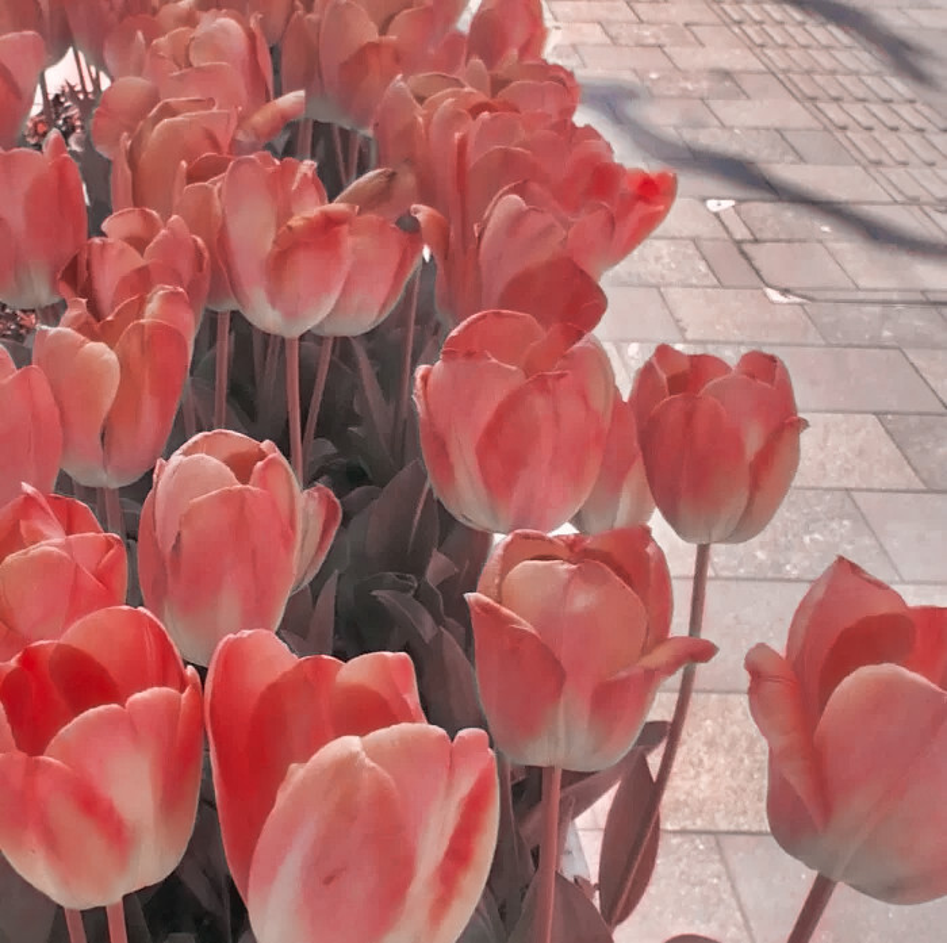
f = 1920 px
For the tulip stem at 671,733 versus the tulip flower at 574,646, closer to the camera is the tulip flower.
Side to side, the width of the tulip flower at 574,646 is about 2.4 inches.
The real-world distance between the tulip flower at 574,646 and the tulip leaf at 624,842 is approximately 8.7 inches.
